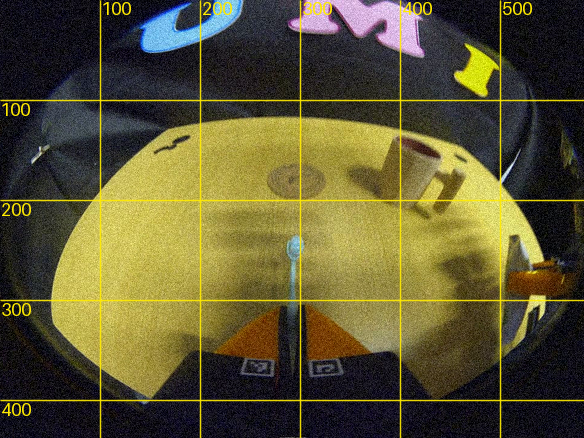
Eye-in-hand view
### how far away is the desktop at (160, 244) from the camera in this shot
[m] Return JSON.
{"result_m": 0.215}

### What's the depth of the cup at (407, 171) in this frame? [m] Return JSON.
{"result_m": 0.215}

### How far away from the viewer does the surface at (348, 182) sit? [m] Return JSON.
{"result_m": 0.305}

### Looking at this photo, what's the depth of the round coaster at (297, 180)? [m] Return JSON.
{"result_m": 0.304}

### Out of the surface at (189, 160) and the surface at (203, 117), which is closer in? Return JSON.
{"result": "surface at (189, 160)"}

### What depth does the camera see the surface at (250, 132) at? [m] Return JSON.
{"result_m": 0.447}

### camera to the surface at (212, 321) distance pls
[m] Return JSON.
{"result_m": 0.156}

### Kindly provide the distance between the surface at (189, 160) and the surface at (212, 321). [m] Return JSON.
{"result_m": 0.357}

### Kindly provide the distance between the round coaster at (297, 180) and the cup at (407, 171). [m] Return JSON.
{"result_m": 0.168}

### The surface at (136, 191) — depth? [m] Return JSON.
{"result_m": 0.291}

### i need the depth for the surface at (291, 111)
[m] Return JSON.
{"result_m": 0.504}

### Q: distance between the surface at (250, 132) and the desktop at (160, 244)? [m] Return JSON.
{"result_m": 0.376}

